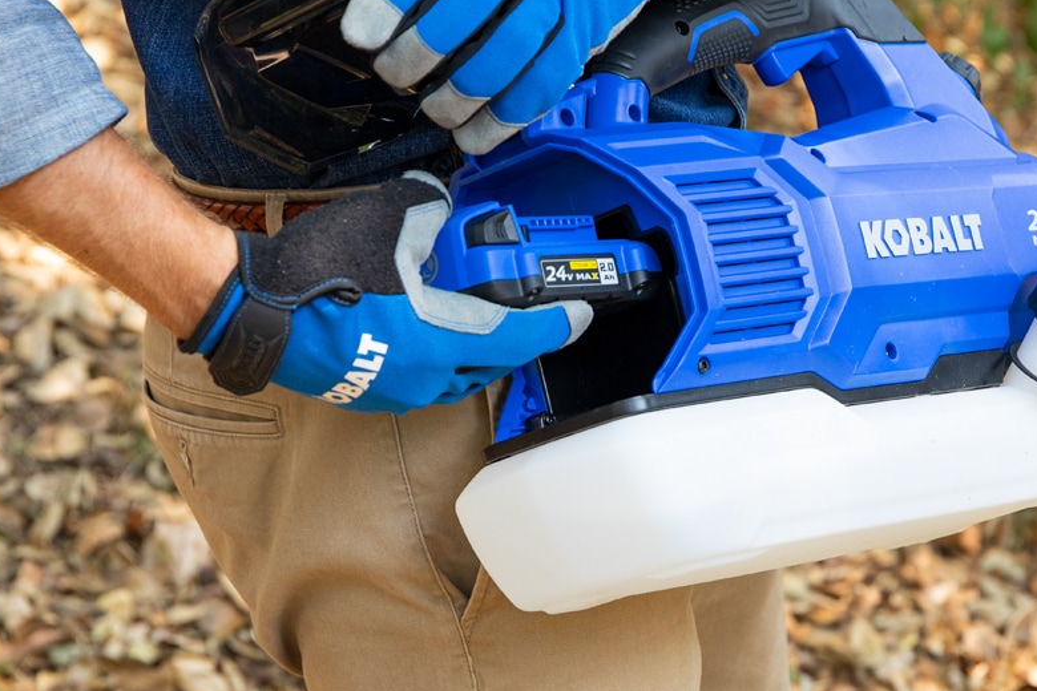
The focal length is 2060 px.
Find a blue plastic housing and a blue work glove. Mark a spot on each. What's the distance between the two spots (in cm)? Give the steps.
Blue plastic housing: pixel (805, 221), depth ≈ 102.0 cm
Blue work glove: pixel (368, 311), depth ≈ 95.9 cm
Offset across the image ≈ 21.3 cm
Depth offset = 102.0 - 95.9 = 6.1 cm
Total distance = sqrt(offset across the image^2 + depth offset^2) = sqrt(21.3^2 + 6.1^2) = 22.2 cm
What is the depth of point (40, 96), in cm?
91.2
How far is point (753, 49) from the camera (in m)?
1.13
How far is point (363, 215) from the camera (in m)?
0.97
